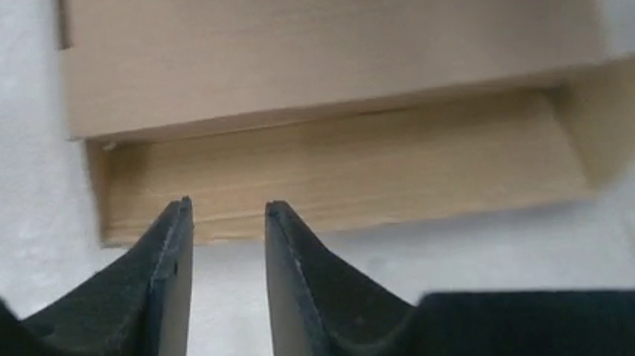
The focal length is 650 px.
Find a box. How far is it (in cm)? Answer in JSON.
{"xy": [391, 66], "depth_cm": 21.3}
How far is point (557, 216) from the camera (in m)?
0.254
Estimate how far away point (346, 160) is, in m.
0.257
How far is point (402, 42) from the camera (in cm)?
21.4
